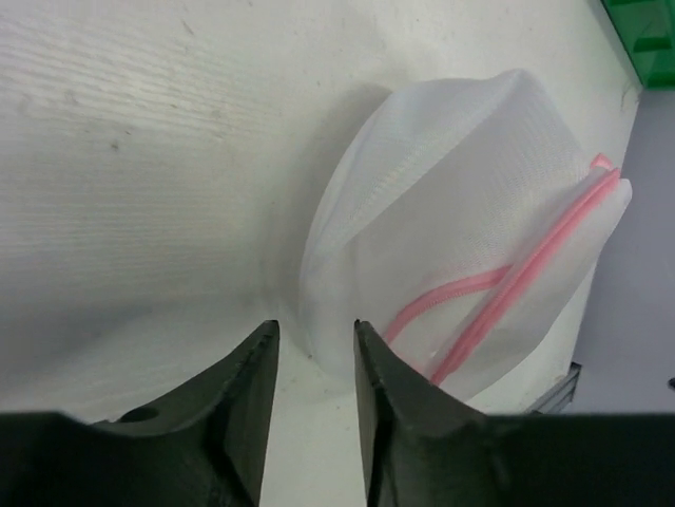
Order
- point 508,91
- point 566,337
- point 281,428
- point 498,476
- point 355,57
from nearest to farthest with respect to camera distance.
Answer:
point 498,476 → point 281,428 → point 508,91 → point 355,57 → point 566,337

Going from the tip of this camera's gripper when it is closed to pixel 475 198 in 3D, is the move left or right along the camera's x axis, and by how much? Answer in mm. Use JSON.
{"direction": "right", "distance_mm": 61}

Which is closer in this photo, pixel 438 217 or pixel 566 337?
pixel 438 217

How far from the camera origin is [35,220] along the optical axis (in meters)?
0.126

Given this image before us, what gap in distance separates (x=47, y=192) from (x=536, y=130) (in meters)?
0.173

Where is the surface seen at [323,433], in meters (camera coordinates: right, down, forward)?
(-0.013, 0.110, 0.254)

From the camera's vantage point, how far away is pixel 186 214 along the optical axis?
0.160 meters

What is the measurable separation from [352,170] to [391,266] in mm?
45

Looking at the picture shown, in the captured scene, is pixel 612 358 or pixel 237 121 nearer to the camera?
pixel 237 121

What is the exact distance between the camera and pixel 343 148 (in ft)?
0.687

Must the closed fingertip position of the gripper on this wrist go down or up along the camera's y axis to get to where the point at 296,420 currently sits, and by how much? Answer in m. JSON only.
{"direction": "down", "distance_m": 0.069}

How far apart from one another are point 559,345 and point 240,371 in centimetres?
63.8

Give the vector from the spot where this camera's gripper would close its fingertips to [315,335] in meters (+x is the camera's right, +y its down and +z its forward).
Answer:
(-0.005, 0.013, 0.049)

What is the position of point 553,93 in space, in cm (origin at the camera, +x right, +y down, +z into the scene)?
(19.4, -15.2, 37.8)

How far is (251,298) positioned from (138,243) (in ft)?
0.191

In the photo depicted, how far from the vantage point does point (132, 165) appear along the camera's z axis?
14.2cm

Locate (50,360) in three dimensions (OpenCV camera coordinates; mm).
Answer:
(-100, 35, 138)

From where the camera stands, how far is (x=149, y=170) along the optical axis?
0.146m

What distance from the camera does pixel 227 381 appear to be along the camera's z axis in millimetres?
89

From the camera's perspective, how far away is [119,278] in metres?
0.148

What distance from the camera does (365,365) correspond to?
10.4cm

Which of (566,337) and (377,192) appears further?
(566,337)

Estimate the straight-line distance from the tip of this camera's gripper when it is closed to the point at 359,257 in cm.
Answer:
4.6

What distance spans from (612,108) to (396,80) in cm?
44.5

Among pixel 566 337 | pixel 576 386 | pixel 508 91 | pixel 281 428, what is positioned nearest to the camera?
pixel 281 428

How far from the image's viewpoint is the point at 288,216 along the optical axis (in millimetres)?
196

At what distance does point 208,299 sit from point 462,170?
4.70 inches
